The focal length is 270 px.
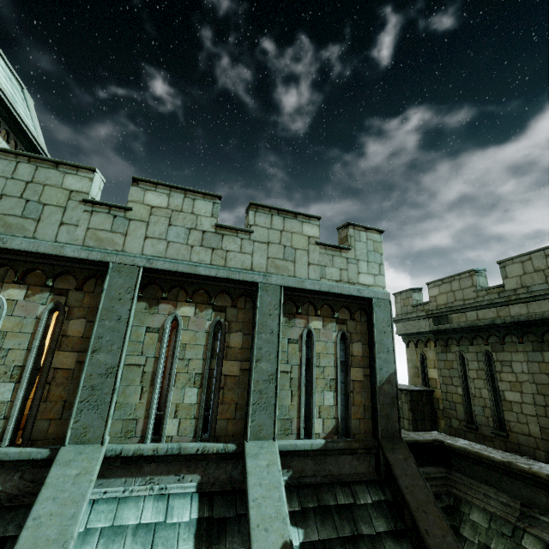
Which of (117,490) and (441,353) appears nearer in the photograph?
(117,490)

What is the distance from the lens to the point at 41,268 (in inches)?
215

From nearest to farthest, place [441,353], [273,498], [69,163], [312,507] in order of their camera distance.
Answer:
[273,498]
[312,507]
[69,163]
[441,353]

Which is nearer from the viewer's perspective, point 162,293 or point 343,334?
point 162,293

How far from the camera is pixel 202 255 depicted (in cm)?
640

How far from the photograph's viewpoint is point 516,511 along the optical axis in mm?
5277

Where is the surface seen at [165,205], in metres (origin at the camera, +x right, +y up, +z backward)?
(-2.55, 1.63, -6.46)

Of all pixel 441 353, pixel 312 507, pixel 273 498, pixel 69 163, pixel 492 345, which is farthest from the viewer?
pixel 441 353

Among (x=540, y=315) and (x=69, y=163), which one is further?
(x=540, y=315)

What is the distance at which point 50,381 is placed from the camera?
16.7 ft

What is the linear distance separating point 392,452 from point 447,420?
19.7 feet

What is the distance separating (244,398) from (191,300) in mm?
2461

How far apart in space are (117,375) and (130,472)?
177cm

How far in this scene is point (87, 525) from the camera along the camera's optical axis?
4.41m

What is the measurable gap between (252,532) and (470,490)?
508 cm

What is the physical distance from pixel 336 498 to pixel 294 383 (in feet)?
7.71

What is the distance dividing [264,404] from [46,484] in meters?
3.72

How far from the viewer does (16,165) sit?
5.73 m

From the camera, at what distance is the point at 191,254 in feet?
20.8

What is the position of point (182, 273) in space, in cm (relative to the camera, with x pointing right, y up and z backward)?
(-206, 3, -614)

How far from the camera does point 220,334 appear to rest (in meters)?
6.31

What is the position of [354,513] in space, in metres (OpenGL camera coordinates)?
(1.62, -4.83, -5.55)

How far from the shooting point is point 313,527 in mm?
5168
